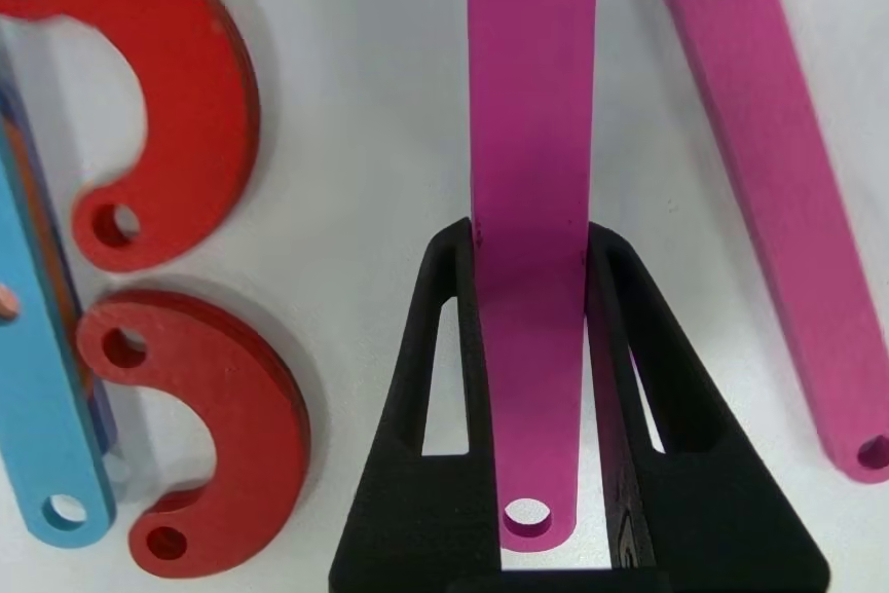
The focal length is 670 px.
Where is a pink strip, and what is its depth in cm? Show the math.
Position in the image: (531, 163)
Edges: (472, 230), (587, 230)
Size in pixels = 587 - 472 = 115 px
Real size ≈ 2.0 cm
Distance from the camera = focal length × real size / size in pixels = 670 × 2.0 / 115 = 11.7 cm
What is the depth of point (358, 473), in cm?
16.1
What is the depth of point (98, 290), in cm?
14.7
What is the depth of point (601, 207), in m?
0.142
